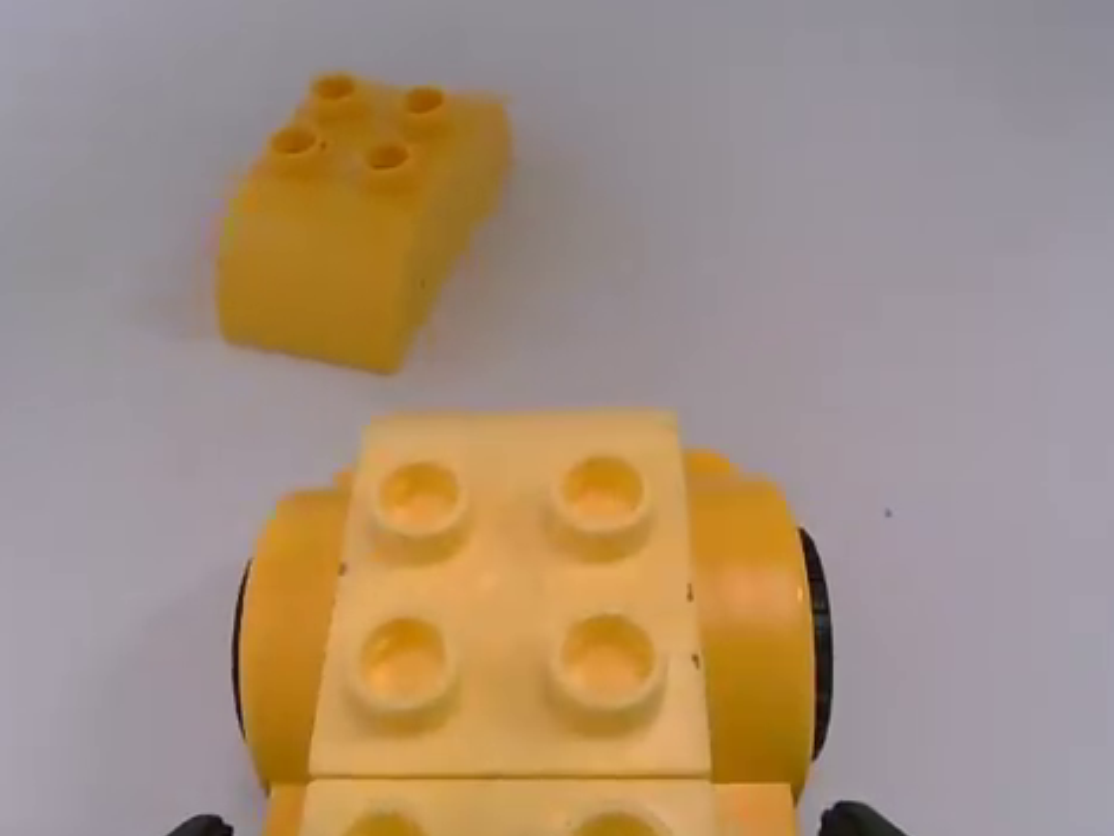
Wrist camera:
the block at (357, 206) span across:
4.0cm.
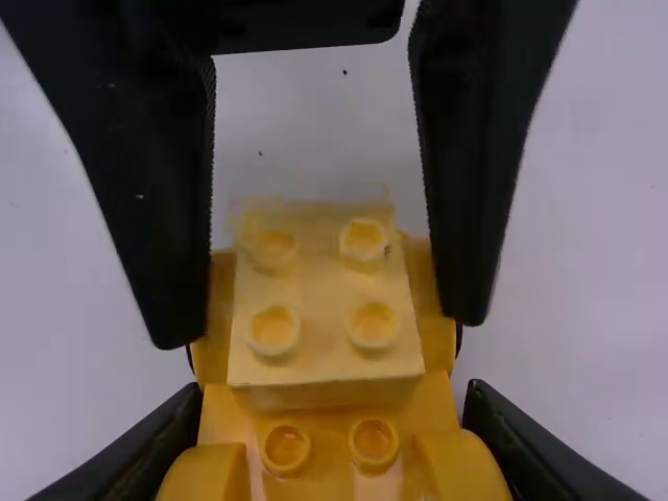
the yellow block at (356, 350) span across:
3.3cm.
